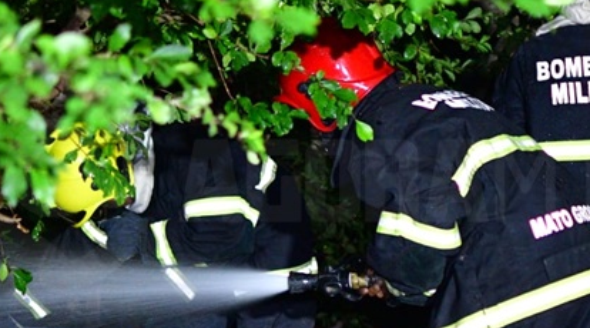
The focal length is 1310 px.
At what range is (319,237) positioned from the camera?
6443 mm

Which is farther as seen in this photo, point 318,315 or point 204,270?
point 318,315

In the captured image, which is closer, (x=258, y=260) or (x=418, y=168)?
(x=418, y=168)

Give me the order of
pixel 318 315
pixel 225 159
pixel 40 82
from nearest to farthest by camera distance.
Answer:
pixel 40 82
pixel 225 159
pixel 318 315

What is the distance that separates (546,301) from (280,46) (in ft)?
3.59

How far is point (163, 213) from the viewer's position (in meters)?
4.94

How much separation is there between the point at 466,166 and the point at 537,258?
1.22 ft

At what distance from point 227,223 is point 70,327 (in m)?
2.86

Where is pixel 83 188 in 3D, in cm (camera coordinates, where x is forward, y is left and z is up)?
(428, 69, -8)

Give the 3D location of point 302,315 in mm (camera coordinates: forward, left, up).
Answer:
(5181, -31, -602)

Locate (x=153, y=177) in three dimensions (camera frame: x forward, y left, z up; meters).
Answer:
(4.72, 0.51, -0.05)

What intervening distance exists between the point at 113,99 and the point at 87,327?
563 cm

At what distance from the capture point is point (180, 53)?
206 cm

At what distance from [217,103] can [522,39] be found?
4.15 ft

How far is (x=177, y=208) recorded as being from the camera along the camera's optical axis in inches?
191

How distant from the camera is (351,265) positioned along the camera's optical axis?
4.35 m

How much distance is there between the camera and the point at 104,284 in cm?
693

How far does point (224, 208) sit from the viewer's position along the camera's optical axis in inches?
184

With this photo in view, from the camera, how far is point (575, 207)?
407 cm

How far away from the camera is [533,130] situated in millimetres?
4622

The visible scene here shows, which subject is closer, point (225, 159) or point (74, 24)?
point (74, 24)

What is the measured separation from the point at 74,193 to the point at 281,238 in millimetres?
1080

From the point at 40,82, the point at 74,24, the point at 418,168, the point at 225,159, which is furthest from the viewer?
the point at 225,159
